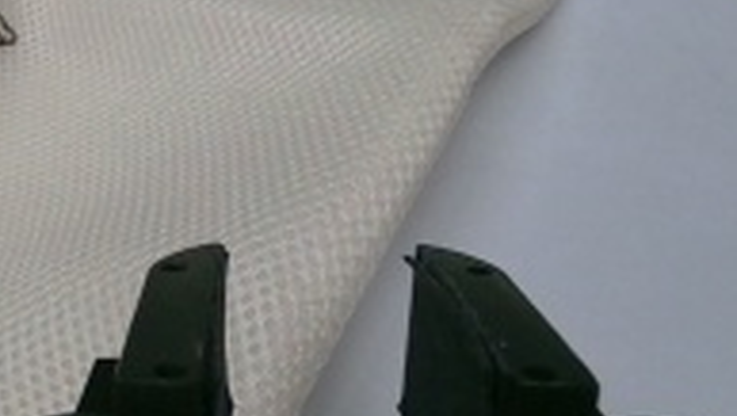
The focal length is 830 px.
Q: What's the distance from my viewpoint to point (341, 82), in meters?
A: 0.246 m
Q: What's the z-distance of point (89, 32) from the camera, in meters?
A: 0.291 m
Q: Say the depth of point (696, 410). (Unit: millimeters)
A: 206 mm
